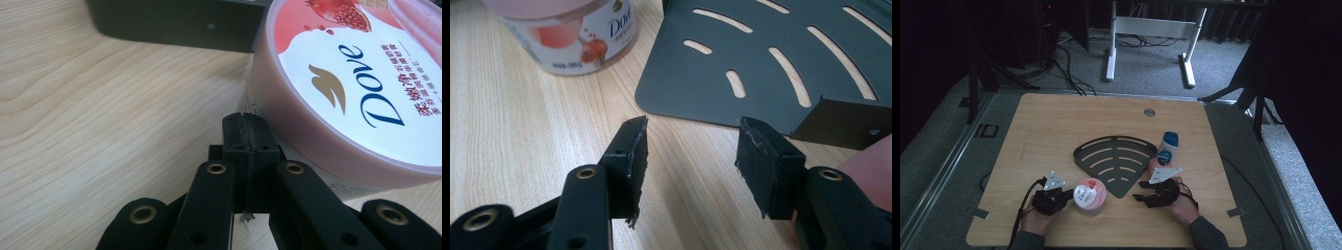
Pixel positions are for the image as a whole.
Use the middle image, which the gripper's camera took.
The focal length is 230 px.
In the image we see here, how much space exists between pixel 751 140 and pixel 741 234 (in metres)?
0.056

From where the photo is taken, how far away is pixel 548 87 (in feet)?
0.556

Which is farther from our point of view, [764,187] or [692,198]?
[692,198]

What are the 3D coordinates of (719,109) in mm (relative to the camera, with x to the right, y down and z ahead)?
(32, -10, 148)

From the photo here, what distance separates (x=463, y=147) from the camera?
14.9cm

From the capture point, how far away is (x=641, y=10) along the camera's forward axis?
0.207 meters

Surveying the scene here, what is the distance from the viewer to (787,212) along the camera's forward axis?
0.243ft

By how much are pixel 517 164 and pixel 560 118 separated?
1.49 inches

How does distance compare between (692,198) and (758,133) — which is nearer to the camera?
(758,133)

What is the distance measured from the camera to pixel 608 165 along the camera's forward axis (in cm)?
7.1

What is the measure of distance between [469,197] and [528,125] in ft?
0.170

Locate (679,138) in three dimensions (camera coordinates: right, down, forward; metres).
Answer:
(0.006, 0.008, 0.142)

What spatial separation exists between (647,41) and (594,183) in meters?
0.149

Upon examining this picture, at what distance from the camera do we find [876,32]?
0.172 meters

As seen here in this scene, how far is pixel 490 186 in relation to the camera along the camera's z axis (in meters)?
0.134

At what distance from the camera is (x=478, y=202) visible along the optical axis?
13.0 centimetres

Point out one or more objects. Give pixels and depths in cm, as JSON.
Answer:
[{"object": "jar", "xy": [567, 34], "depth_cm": 14.0}]

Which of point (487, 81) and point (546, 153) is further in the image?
point (487, 81)
